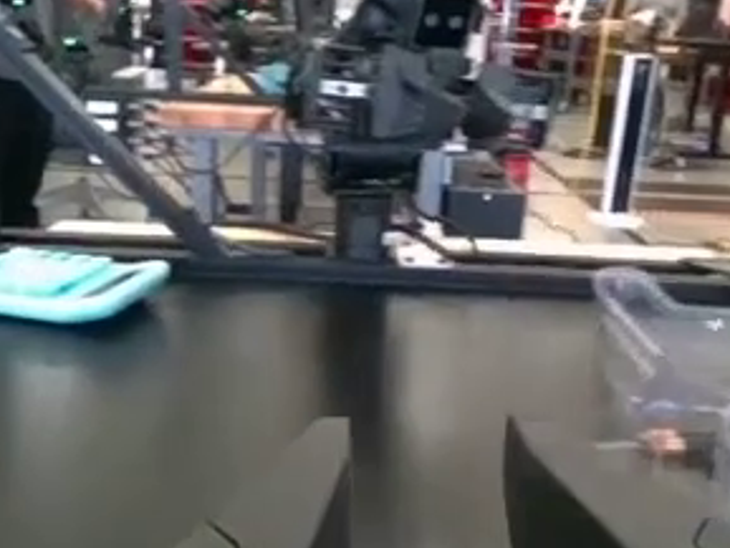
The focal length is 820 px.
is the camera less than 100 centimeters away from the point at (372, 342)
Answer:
yes
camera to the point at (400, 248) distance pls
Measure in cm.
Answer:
77.5 centimeters
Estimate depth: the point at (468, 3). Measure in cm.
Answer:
58.9 centimeters
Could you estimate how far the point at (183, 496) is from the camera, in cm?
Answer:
39.1 centimeters
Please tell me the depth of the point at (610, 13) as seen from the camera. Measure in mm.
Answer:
4249 millimeters
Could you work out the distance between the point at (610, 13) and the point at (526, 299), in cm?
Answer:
397.0 centimeters
